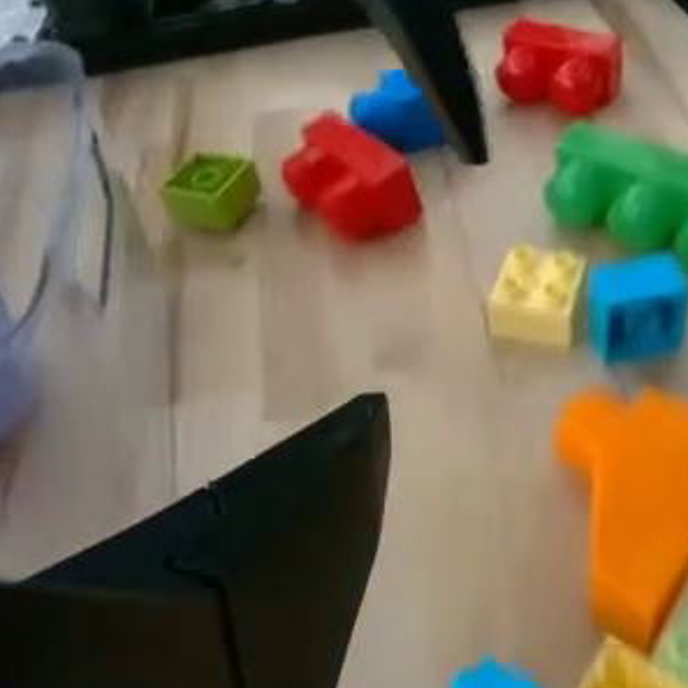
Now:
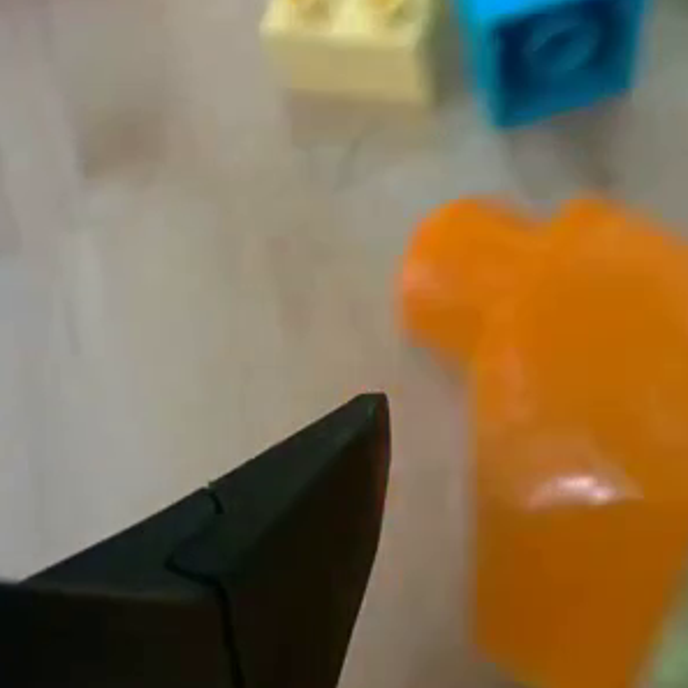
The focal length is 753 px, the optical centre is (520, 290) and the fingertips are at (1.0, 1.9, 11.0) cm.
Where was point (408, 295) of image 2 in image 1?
[558, 436]
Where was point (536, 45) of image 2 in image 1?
[628, 321]
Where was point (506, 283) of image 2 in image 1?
[608, 434]
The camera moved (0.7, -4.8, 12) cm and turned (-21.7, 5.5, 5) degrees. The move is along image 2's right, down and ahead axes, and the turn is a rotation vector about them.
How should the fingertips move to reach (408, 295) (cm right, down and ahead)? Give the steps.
In image 1: (558, 436)
Lens distortion: small
Corrected for the turn = (558, 436) rotated by (21.7, -5.5, -5) degrees = (485, 147)
Disparity in y = 147 - 295 = -148 px
Pixels from centre = 147 - 290 = -143 px
Depth = (focal length * move down - pixels from centre * move ahead) / disparity = (753 * (-4.8) - (-143) * 12) / (-148) = (-3614.4 - (-1716)) / (-148) = -1898.4 / (-148) = 12.8 cm
Right of the camera = (x - centre x) * depth / focal length = (408 - 520) * 12.8 / 753 = -1.9 cm
Down from the camera = (y - centre y) * depth / focal length = (295 - 290) * 12.8 / 753 = 0.1 cm
From the fingertips = (right, down, depth) - fingertips = (-1.9, 0.1, 12.8) - (1.0, 1.9, 11.0) = (-2.9, -1.8, 1.8) cm
Between the fingers? no
